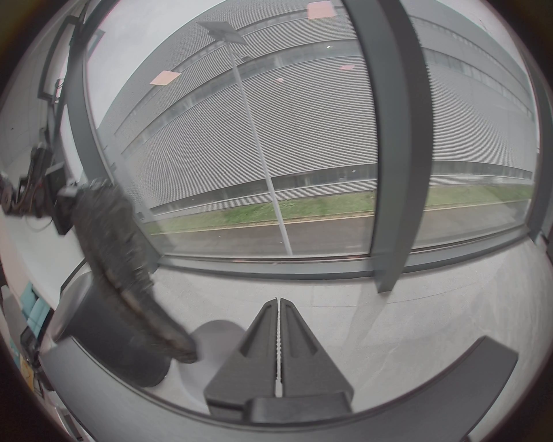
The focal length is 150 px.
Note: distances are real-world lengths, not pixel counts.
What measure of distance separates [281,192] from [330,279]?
418mm

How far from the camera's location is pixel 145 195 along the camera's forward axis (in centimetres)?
69.9

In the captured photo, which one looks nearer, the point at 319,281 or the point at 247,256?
the point at 319,281

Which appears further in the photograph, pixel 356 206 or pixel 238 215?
pixel 238 215

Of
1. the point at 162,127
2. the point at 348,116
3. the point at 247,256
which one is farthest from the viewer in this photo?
the point at 247,256

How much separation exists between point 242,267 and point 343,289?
48.8cm

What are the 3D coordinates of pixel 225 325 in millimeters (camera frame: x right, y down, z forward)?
(-128, 264, 321)

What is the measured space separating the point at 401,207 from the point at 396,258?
0.176 meters

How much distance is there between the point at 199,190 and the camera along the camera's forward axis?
59.2 centimetres

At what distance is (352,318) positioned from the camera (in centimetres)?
44.2

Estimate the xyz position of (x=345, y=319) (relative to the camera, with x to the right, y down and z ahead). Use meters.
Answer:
(0.246, 0.351, 0.450)

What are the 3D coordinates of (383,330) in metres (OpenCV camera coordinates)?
(0.361, 0.368, 0.368)

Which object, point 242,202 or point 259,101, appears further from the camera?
point 242,202

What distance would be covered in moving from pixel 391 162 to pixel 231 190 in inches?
20.98

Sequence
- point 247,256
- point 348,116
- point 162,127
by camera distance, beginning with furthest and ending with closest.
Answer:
point 247,256
point 162,127
point 348,116

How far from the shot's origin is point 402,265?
380mm

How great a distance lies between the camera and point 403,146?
238 mm

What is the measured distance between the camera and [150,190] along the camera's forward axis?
66.6cm

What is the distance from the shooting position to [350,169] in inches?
16.76

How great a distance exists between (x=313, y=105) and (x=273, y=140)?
157 mm

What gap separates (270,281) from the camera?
67.8 centimetres

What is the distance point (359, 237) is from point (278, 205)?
0.352m

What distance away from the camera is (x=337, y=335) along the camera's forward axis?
41.2 cm
